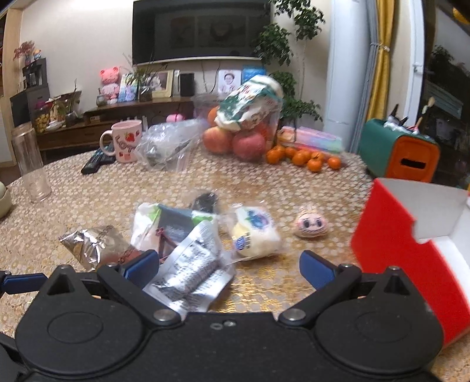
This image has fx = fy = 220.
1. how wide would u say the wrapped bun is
5.6 centimetres
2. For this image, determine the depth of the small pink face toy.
28.9 centimetres
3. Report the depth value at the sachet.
20.6 centimetres
